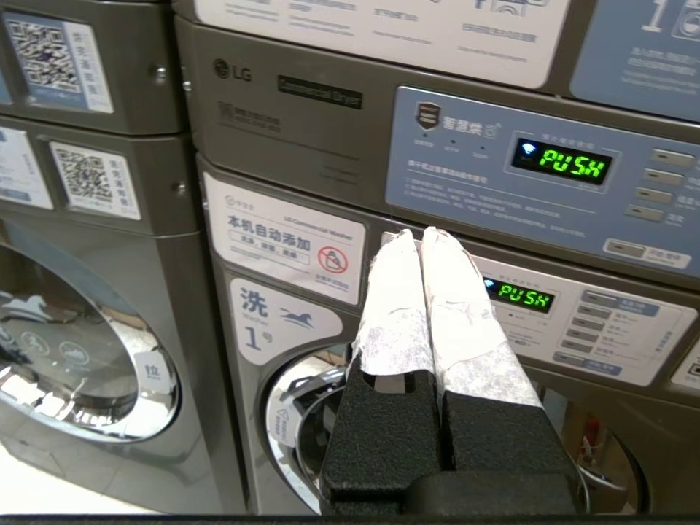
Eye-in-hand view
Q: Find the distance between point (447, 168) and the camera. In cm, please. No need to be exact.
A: 38 cm
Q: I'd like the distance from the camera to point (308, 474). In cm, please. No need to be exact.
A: 76 cm
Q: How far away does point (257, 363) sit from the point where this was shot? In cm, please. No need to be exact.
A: 65 cm
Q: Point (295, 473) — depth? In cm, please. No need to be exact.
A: 78 cm
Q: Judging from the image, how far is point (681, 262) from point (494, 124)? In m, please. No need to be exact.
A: 0.19 m
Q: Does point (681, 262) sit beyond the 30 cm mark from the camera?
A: Yes
